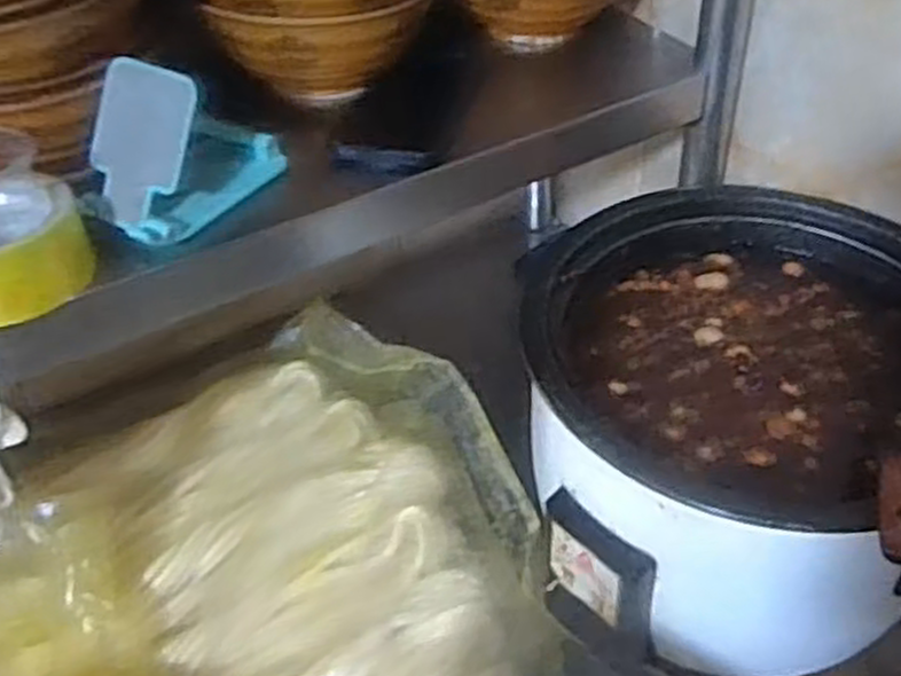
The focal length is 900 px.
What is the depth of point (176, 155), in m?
0.50
